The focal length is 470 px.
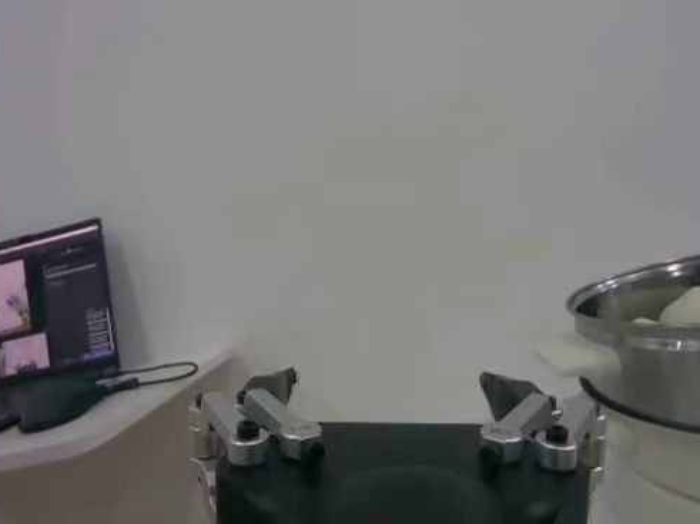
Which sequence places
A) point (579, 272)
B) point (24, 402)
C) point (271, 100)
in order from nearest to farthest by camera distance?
point (24, 402) → point (579, 272) → point (271, 100)

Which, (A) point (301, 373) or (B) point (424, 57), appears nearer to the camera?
(B) point (424, 57)

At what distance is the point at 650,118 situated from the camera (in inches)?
25.37

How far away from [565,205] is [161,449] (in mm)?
761

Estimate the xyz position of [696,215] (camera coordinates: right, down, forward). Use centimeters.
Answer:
(49.3, -6.6, 64.0)

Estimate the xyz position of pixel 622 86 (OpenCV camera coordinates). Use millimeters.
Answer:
(389, -251, 649)

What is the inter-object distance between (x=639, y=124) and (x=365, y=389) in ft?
1.849

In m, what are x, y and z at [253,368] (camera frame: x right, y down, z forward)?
(-0.157, 0.172, 0.768)

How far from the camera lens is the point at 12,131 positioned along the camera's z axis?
0.813 meters

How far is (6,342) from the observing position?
78.4cm

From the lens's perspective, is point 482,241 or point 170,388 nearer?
point 170,388

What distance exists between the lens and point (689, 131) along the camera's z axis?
0.636 m

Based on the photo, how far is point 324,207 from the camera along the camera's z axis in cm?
73.3

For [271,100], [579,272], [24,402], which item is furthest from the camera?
[271,100]

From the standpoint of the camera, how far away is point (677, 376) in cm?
28.5

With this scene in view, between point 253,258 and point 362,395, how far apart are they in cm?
27.8

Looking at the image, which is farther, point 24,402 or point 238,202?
point 238,202

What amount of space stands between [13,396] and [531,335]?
0.758 meters

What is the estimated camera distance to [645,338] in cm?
30.1

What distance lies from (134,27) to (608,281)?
78.9cm

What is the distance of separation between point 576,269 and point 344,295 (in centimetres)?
35.1

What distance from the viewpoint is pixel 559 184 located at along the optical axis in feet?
2.204

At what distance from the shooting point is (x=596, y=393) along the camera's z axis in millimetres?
360
